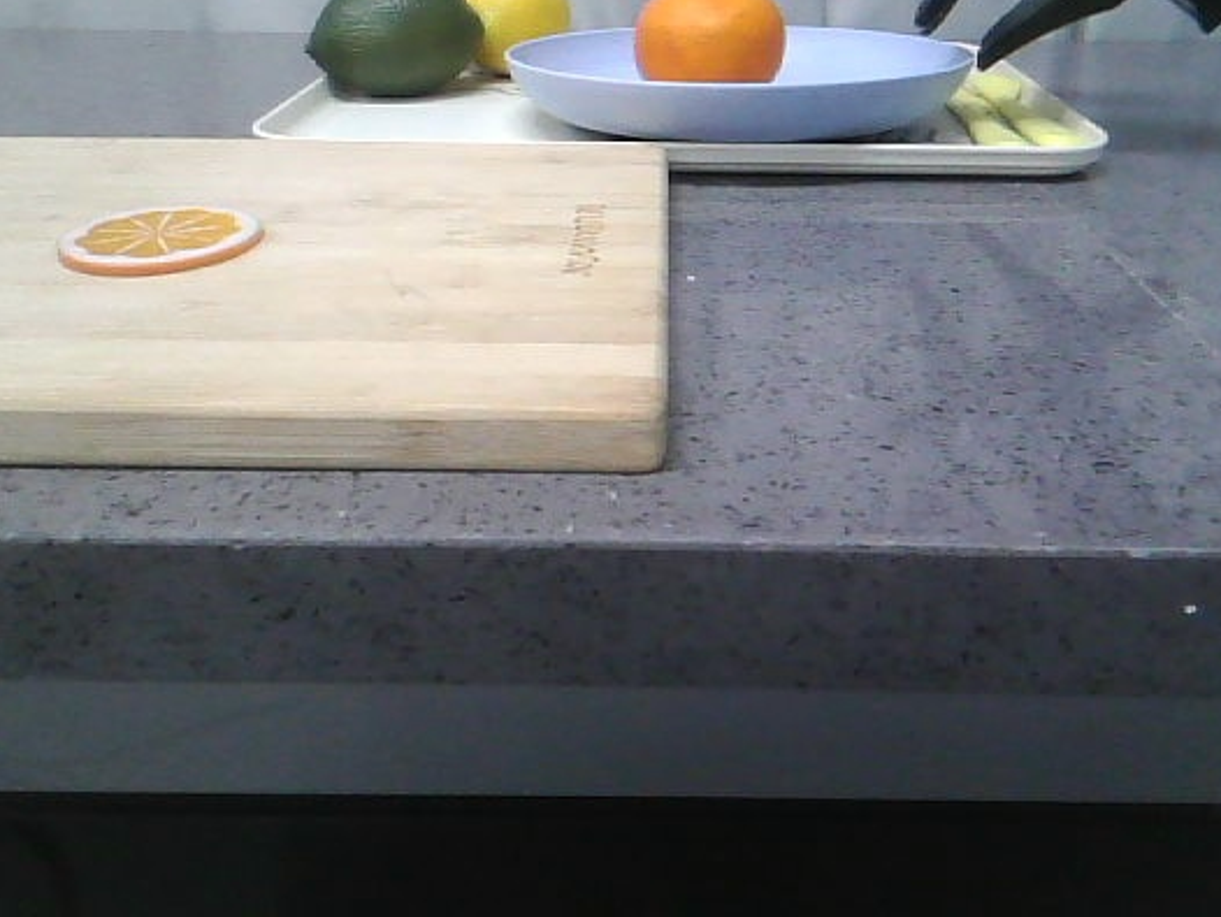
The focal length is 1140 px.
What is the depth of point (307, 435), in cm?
26.2
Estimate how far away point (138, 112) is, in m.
0.859
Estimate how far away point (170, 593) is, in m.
0.249
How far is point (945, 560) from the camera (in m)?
0.243
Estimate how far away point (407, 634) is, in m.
0.252
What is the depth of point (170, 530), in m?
0.245
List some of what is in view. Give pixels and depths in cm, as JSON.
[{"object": "green lime", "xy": [400, 33], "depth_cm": 58.5}]
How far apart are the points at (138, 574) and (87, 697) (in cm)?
6.0
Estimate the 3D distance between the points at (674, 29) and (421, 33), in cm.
14.2
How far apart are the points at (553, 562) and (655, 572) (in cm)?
2.2
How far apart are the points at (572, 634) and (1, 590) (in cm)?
12.5
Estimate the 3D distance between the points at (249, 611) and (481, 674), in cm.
5.3
